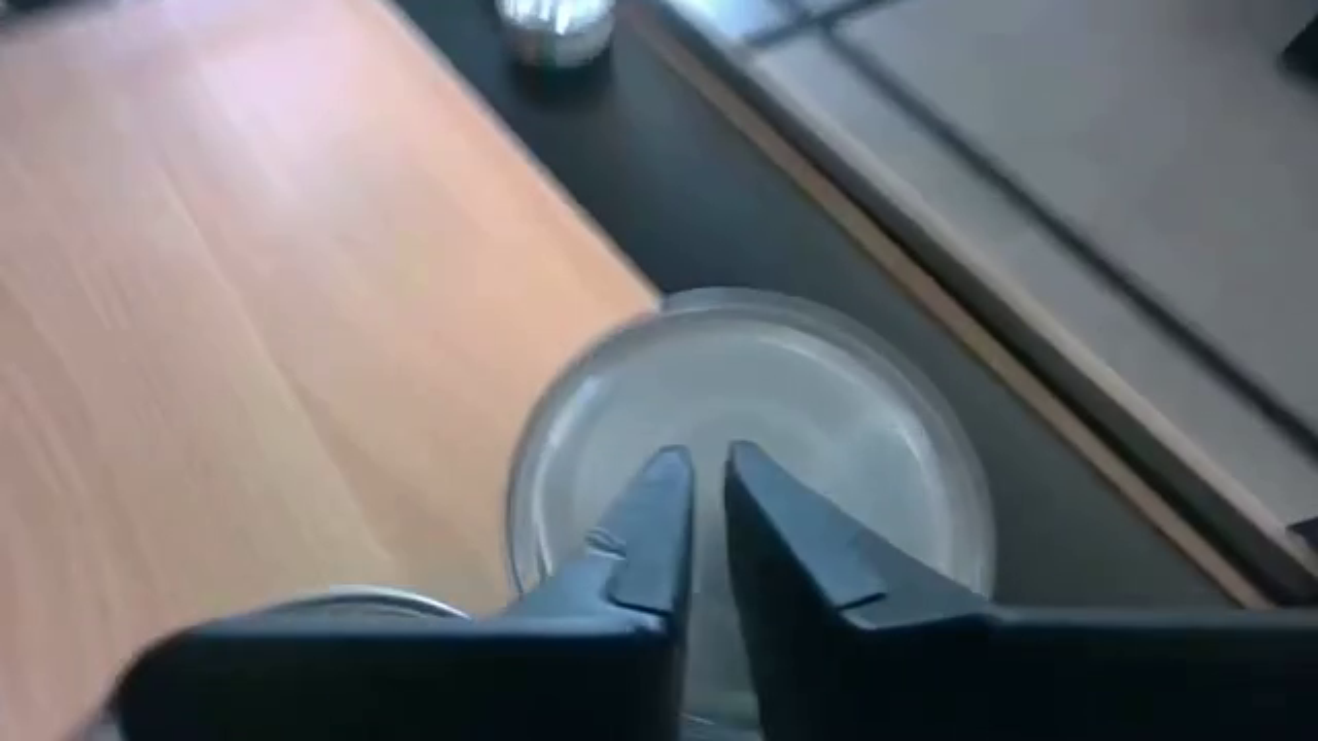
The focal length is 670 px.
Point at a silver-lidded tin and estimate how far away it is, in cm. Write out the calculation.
Position in the image: (546, 42)
Endpoints: (505, 33), (610, 33)
Size in the image = 610 − 505 = 105 px
True size ≈ 7.6 cm
Depth = focal length × true size / size in the image = 670 × 7.6 / 105 = 48.5 cm
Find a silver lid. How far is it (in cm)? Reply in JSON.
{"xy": [748, 367], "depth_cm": 13.4}
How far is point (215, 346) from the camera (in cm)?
20.4
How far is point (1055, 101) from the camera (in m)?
1.734
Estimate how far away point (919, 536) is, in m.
0.124
